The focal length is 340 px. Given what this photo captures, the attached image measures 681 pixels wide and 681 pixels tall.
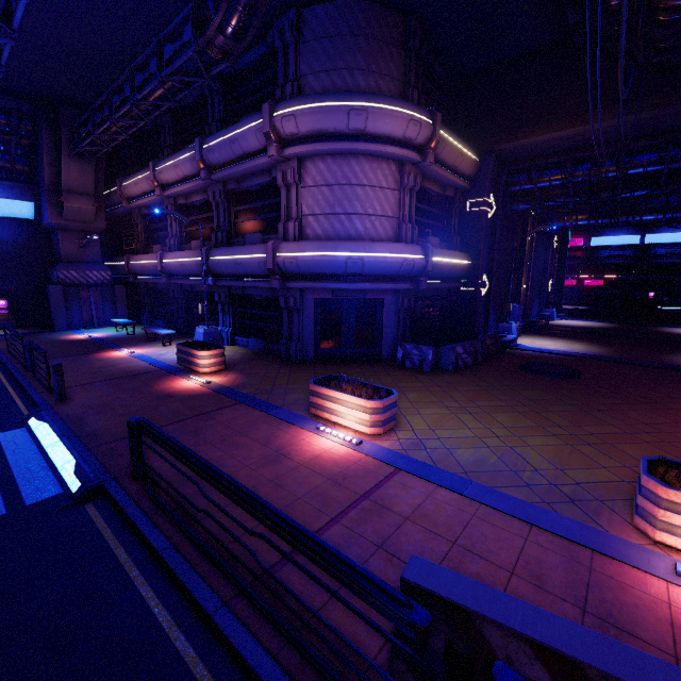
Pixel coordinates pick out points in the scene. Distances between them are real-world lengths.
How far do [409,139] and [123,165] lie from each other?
21.6 m

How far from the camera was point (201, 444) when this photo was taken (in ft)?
23.1

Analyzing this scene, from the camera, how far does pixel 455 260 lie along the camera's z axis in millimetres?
15508

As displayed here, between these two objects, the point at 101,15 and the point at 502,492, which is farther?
the point at 101,15

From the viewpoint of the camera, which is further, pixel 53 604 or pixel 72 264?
pixel 72 264

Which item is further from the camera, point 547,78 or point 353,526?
point 547,78

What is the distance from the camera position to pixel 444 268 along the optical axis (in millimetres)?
14633

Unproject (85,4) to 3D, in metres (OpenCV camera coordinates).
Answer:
(-8.91, -11.73, 11.90)

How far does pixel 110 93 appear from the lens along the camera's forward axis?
47.7 feet

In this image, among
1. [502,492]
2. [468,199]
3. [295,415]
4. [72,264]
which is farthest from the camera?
[72,264]

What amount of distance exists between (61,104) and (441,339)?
78.7 ft

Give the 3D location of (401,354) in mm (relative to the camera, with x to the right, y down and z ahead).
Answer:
(2412, 566, 13422)

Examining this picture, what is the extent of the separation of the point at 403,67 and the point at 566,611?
1531 centimetres

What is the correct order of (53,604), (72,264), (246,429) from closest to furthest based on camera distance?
(53,604) < (246,429) < (72,264)

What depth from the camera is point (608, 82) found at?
12.7 metres

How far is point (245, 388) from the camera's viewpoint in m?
10.5

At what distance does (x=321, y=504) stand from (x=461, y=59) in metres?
18.2

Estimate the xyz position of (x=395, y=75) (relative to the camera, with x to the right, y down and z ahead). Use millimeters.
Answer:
(1946, -9429, 12094)

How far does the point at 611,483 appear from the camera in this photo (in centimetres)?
581

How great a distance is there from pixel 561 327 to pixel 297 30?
79.7ft

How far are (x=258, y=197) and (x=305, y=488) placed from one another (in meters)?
13.0

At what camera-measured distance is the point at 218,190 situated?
1566 centimetres

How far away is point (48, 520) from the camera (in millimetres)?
5062
